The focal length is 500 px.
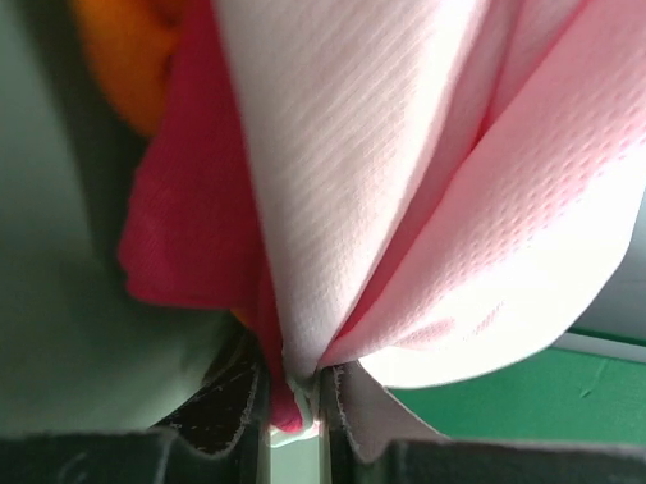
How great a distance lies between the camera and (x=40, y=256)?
0.087 metres

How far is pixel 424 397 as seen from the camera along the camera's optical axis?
31.3 cm

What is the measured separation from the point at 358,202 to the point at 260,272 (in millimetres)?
31

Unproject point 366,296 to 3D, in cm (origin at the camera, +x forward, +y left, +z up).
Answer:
(10.4, -0.9, -1.1)

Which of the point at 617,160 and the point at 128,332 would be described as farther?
the point at 128,332

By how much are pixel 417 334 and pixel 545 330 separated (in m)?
0.060

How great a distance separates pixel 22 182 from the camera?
79mm

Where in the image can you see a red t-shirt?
(178, 247)

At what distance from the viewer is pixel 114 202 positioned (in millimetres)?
97

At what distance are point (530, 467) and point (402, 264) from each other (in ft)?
0.222

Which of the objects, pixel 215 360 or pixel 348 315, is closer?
pixel 348 315

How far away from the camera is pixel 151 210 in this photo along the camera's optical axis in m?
0.096

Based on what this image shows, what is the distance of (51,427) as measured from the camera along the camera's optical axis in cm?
10.2

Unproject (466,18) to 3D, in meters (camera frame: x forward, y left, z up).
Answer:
(0.074, -0.021, 0.032)

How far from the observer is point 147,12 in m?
0.080

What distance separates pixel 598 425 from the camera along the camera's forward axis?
286 mm

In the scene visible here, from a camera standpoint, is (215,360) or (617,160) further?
(215,360)

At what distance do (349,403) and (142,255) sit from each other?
0.050m
